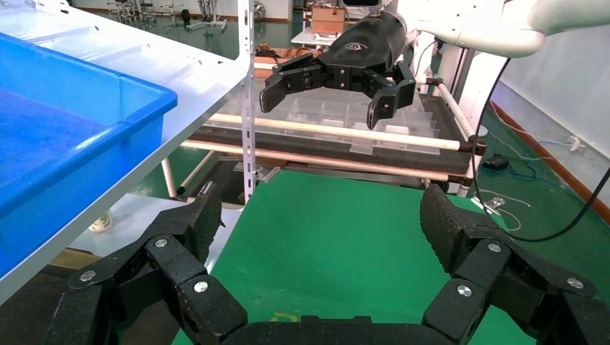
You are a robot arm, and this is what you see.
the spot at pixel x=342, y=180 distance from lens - 81.9 cm
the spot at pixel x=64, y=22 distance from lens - 65.6 cm
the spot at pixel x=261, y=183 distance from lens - 78.6 cm
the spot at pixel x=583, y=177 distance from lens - 217.7 cm
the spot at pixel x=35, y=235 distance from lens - 22.8 cm
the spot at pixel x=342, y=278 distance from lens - 56.4 cm
